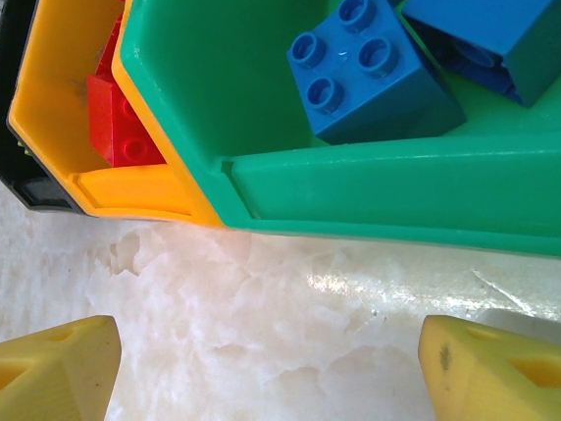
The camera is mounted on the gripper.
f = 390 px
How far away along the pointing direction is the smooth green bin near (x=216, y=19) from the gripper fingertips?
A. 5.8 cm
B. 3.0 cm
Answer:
A. 5.8 cm
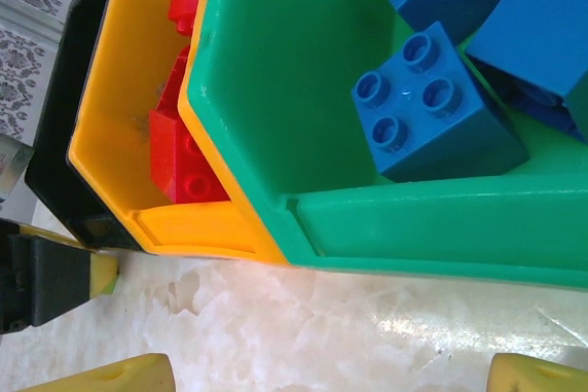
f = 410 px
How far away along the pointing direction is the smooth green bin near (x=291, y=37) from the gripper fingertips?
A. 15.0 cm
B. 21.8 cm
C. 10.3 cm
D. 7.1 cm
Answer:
D. 7.1 cm
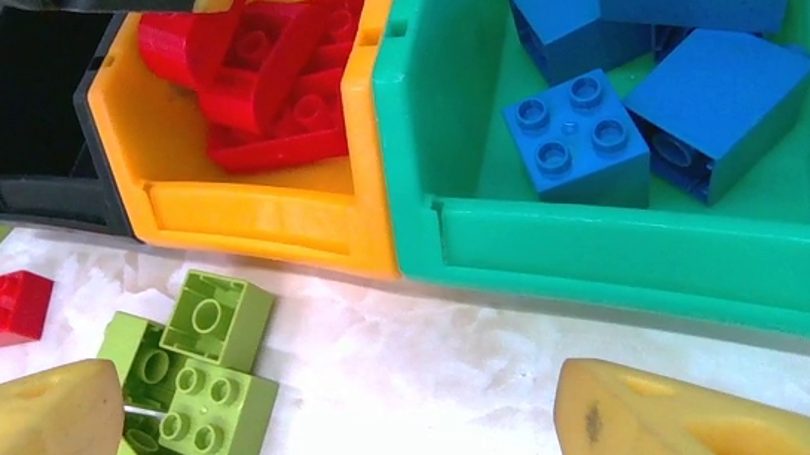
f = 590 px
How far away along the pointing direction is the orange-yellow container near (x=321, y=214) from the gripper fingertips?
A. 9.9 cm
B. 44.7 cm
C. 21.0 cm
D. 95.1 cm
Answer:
A. 9.9 cm
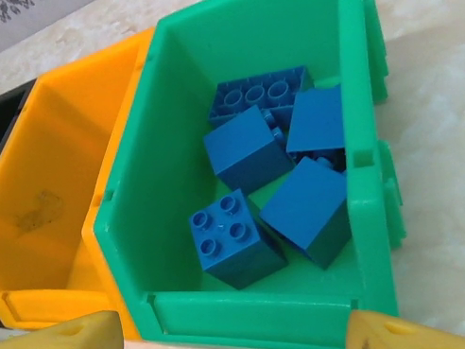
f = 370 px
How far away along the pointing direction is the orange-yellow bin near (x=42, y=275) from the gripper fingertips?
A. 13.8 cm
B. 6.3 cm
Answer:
A. 13.8 cm
